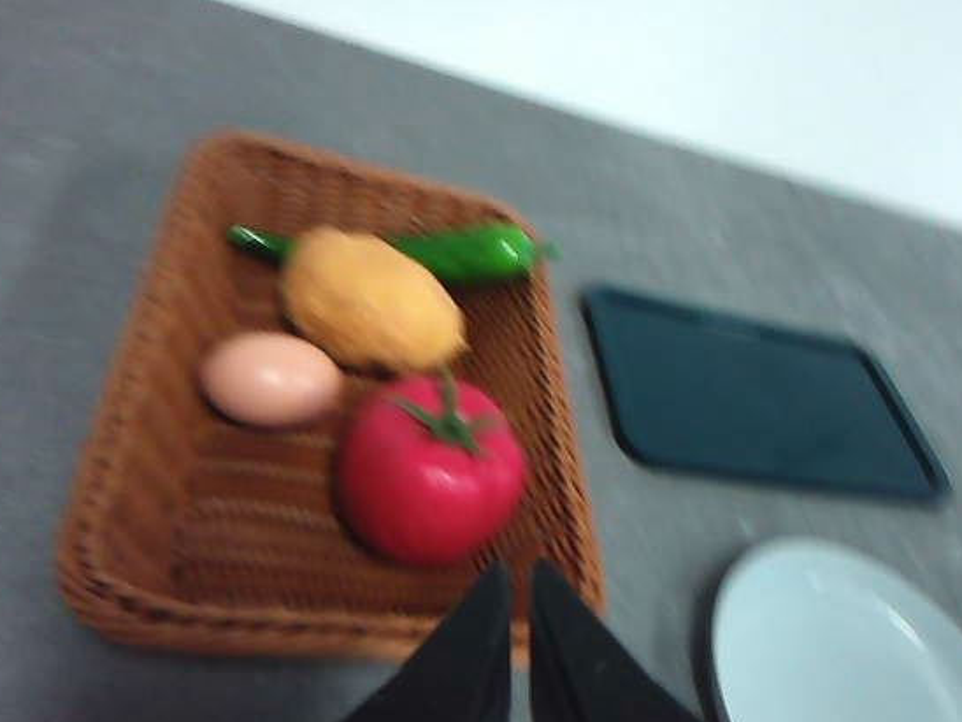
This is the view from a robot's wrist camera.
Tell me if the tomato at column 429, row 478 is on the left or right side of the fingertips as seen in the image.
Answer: left
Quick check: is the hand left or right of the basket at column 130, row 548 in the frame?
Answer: right
